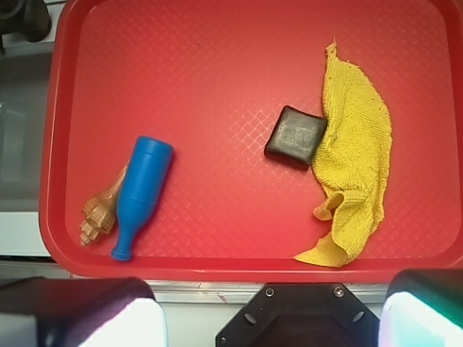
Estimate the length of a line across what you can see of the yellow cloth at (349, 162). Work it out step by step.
True size ≈ 19.2 cm
Edge pixels: (334, 267), (363, 73)
Size in the image = √((363 − 334)² + (267 − 73)²) = 196 px
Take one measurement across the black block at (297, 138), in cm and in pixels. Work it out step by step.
True size ≈ 4.4 cm
Edge pixels: (273, 128), (317, 147)
Size in the image = √((317 − 273)² + (147 − 128)²) = 48 px
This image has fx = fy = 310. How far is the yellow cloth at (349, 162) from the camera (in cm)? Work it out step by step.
Distance = focal length × true size / size in the image = 310 × 19.2 / 196 = 30.4 cm
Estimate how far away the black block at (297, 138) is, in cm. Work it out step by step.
Distance = focal length × true size / size in the image = 310 × 4.4 / 48 = 28.4 cm
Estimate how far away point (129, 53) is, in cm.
31.8
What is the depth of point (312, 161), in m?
0.296
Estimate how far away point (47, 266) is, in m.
0.311
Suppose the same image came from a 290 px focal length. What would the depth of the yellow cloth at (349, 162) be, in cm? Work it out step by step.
Distance = focal length × true size / size in the image = 290 × 19.2 / 196 = 28.4 cm
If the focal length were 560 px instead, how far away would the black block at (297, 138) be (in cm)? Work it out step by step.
Distance = focal length × true size / size in the image = 560 × 4.4 / 48 = 51.3 cm
